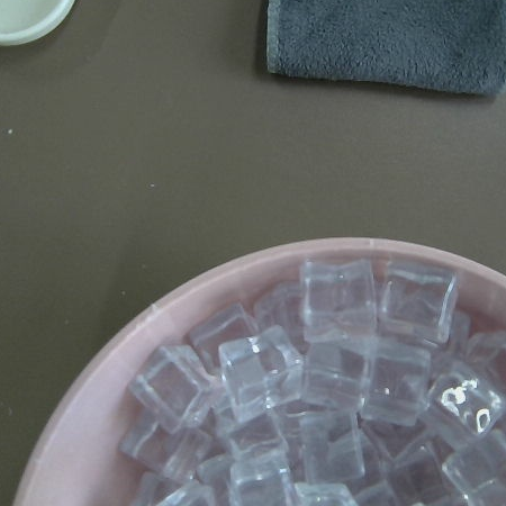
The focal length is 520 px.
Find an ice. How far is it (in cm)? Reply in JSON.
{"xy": [339, 291], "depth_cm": 17.3}
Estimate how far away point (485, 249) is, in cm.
26.3
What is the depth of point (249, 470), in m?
0.191
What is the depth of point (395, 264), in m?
0.167
